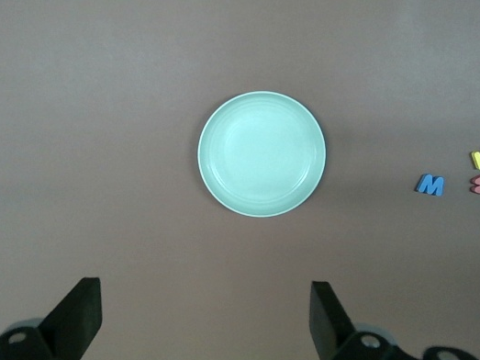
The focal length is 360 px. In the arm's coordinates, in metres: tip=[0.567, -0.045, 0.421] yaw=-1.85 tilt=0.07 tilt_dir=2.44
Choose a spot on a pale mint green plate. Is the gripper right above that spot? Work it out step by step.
Pale mint green plate: at (261, 151)
Where the gripper would land: (229, 163)
Error right in the picture ~ 0.052 m
Error up in the picture ~ 0.018 m
Picture right, in the arm's axes = (cos(yaw), sin(yaw)) = (cos(-1.85), sin(-1.85)) = (-0.276, -0.961)
Picture up, in the arm's axes = (-sin(yaw), cos(yaw)) = (0.961, -0.276)
Move = error right * picture right + error up * picture up = 0.052 * (-0.276, -0.961) + 0.018 * (0.961, -0.276) = (0.003, -0.055) m
New position = tip + move = (0.567, -0.045) + (0.003, -0.055) = (0.570, -0.100) m
Length of the move = sqrt(0.003**2 + (-0.055)**2) = 0.055 m
Lined up (within 0.02 m)? 0.055 >= 0.02, so no
